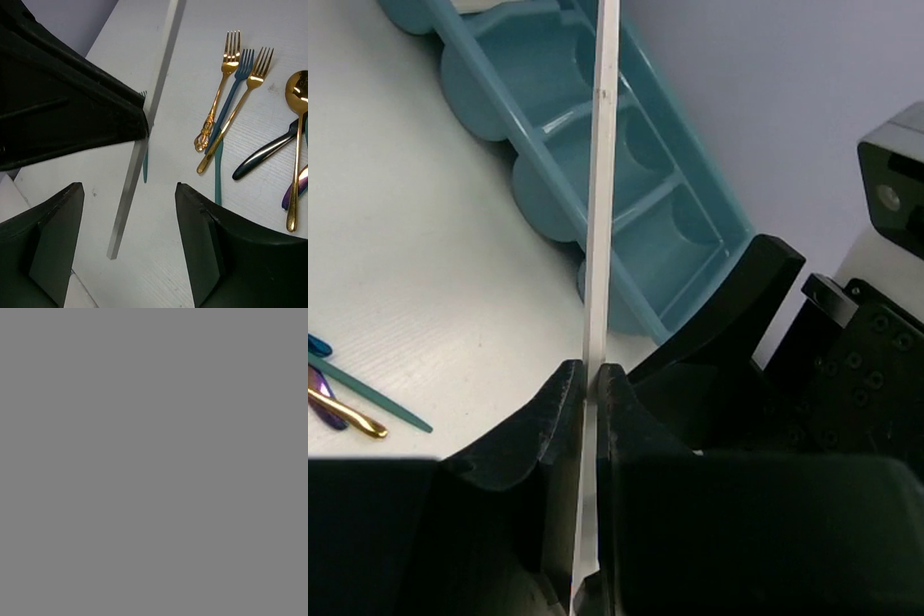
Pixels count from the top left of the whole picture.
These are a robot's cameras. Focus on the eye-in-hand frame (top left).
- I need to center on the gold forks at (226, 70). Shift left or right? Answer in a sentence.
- Pretty sure it's right.
